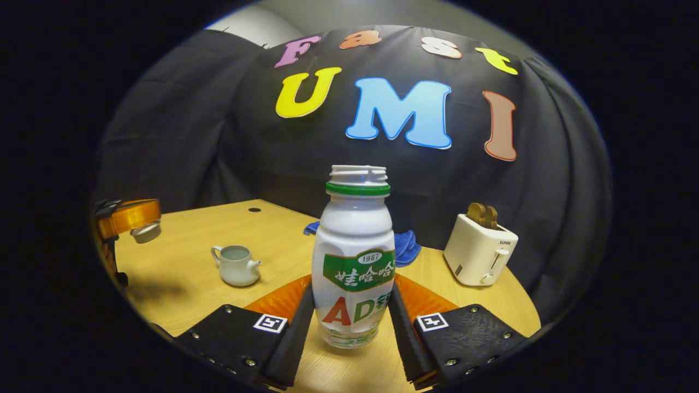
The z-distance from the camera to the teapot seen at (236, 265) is 22 cm.
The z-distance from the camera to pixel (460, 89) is 40 cm.
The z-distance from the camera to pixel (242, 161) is 71 cm.
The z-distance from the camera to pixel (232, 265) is 22 cm.
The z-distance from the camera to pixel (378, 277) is 9 cm.
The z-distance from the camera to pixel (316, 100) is 56 cm.
